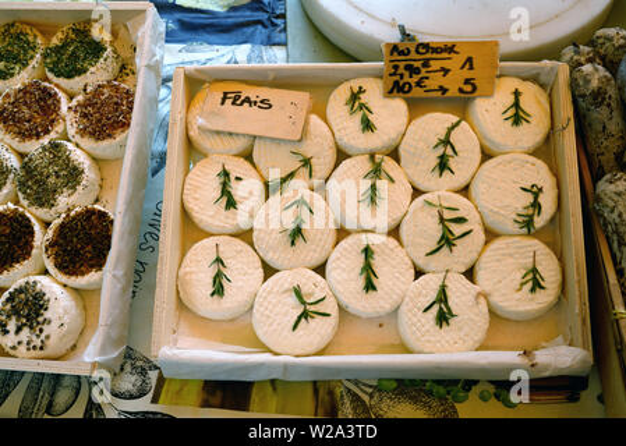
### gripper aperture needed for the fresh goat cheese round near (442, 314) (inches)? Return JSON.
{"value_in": 2.7}

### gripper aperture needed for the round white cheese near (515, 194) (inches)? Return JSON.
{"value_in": 2.8}

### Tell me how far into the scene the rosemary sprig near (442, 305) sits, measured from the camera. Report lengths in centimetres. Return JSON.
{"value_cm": 55.6}

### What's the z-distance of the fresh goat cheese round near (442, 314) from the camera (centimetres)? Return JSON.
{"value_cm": 54.8}

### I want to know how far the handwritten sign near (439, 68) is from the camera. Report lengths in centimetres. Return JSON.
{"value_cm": 58.9}

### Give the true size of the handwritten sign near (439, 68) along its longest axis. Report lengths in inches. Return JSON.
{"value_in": 3.6}

